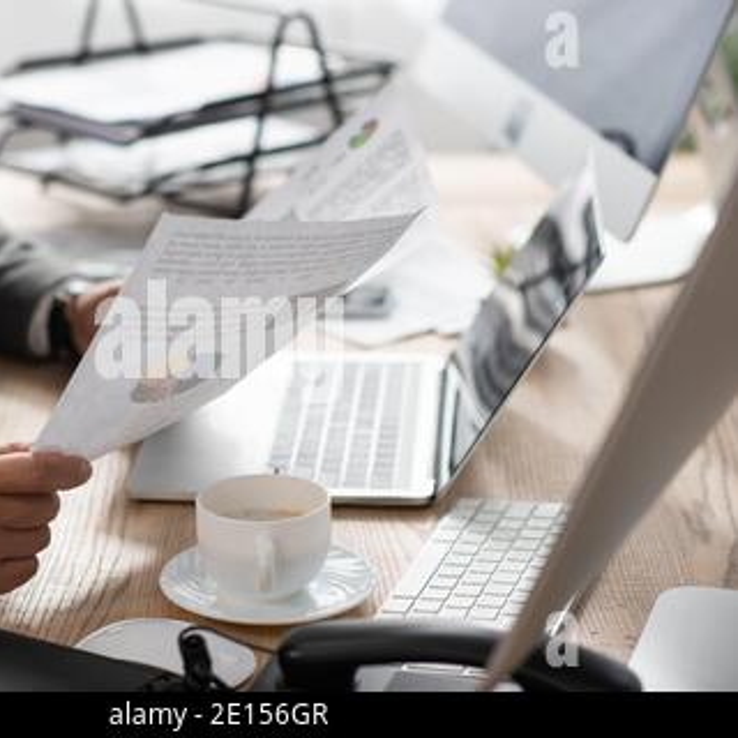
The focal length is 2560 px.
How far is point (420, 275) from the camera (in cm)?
238.4
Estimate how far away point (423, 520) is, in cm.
180.9
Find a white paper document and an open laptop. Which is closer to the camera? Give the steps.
White paper document: pixel (206, 319), depth ≈ 162.5 cm
Open laptop: pixel (383, 393), depth ≈ 204.6 cm
Compare the depths: 162.5 < 204.6
Closer: white paper document
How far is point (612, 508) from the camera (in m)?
1.370
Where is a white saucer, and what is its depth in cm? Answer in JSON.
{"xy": [294, 610], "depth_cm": 165.4}
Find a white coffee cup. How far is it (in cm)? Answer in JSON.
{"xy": [264, 536], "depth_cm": 163.7}
